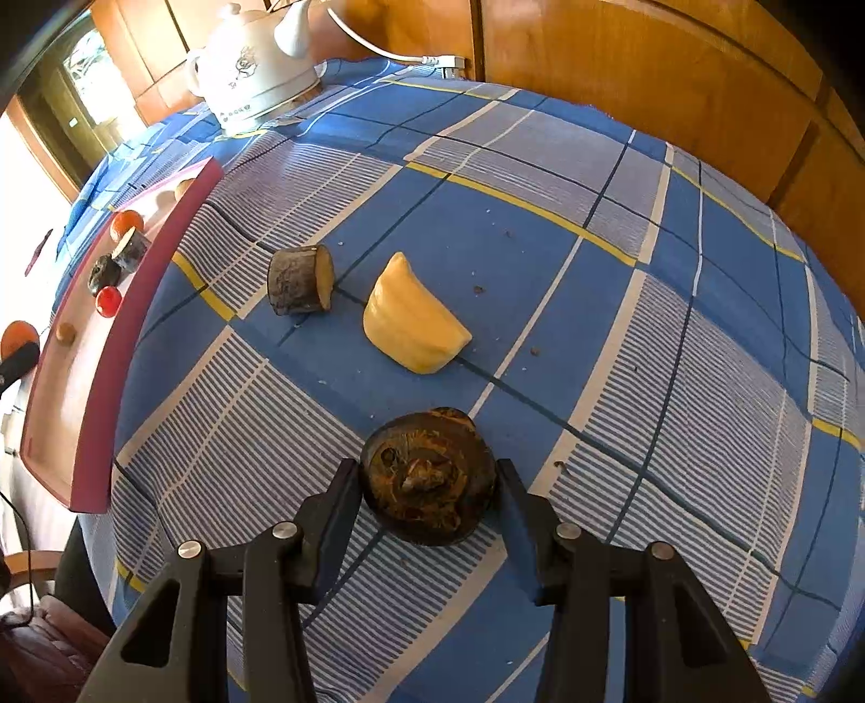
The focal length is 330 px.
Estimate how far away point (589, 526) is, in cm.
11.2
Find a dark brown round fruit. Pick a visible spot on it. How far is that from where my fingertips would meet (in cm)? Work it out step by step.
Where the fingertips would meet: pixel (428, 469), depth ≈ 12.9 cm
Dark brown round fruit: pixel (427, 477), depth ≈ 9.8 cm
Ahead = object depth - fingertip depth = 9.8 - 12.9 = -3.1 cm
Right of the fingertips ≈ 0.0 cm
Down from the fingertips ≈ -0.6 cm
Straight-line distance = √(ahead² + right² + down²) = √((-3.1)² + 0.0² + (-0.6)²) = 3.2 cm
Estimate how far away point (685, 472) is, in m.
0.11
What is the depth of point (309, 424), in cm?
13.8
